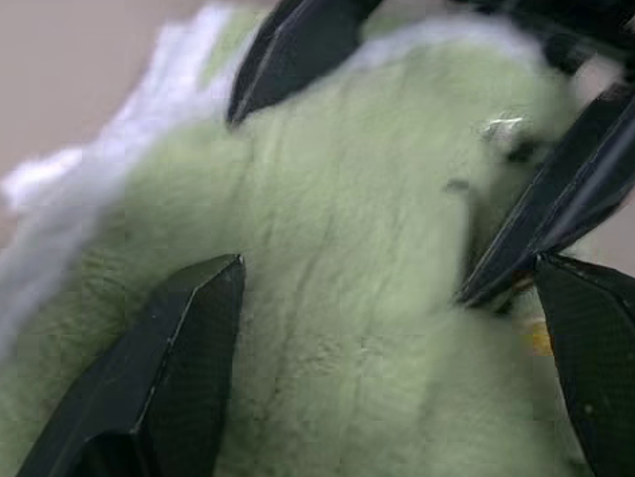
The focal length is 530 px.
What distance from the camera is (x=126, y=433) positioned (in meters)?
0.058

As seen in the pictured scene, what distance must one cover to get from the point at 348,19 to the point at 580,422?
0.116 m

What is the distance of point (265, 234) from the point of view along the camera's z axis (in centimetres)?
11.0

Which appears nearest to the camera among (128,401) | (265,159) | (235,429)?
(128,401)

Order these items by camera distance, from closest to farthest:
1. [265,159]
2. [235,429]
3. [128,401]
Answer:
[128,401] < [235,429] < [265,159]

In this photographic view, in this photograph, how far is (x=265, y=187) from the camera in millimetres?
117

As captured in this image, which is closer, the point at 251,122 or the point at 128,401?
the point at 128,401

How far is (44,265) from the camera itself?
9.6 cm

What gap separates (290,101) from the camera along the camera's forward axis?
143mm

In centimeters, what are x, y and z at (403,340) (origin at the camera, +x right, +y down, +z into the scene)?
(1.6, 1.9, 10.0)

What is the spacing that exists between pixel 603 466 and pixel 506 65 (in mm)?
109

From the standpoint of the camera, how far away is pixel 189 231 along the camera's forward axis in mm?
108

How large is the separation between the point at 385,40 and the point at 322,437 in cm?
11.8

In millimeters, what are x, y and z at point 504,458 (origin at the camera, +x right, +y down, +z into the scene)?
(32, 37, 89)

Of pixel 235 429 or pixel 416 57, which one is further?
pixel 416 57

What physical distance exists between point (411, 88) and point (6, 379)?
11.6 centimetres

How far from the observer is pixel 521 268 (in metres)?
0.100

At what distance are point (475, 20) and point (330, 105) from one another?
53mm

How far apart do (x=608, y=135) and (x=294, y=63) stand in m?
0.079

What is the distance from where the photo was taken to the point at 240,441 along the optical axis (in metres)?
0.085

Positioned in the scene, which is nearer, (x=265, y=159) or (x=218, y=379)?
(x=218, y=379)

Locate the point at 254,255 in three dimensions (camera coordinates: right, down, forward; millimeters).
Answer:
(-13, 3, 107)

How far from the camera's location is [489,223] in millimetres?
119
